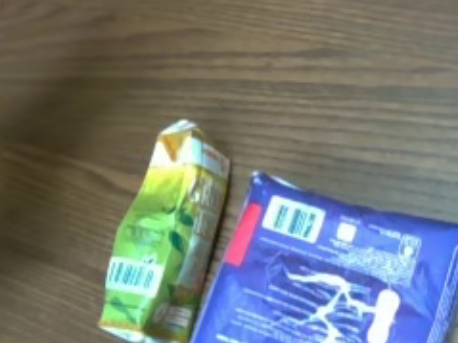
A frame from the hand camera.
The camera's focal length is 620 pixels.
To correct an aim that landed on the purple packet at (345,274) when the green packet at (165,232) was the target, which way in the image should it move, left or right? left
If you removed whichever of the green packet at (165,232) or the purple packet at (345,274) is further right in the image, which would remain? the green packet
